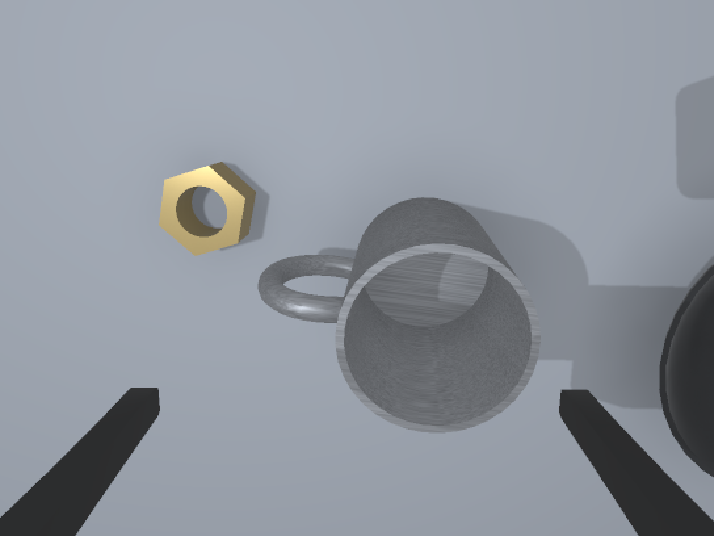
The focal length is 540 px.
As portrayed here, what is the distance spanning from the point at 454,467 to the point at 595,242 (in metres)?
0.15

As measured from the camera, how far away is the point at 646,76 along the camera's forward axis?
0.804ft

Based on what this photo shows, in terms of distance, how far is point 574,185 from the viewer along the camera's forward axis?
262mm

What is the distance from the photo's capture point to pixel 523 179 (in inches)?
10.34

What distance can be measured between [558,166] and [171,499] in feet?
0.94

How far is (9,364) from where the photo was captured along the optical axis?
1.025 feet

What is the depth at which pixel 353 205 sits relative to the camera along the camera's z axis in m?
0.27

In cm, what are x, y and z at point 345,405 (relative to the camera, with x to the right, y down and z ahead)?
(-0.6, 7.6, 30.5)

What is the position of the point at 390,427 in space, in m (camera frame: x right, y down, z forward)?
(0.019, 0.089, 0.307)

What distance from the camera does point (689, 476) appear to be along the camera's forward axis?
302 millimetres

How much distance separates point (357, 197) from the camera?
27.1 cm

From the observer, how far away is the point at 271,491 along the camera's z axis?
0.32m

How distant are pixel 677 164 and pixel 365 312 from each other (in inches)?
6.51

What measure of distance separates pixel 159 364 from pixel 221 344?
1.48 inches
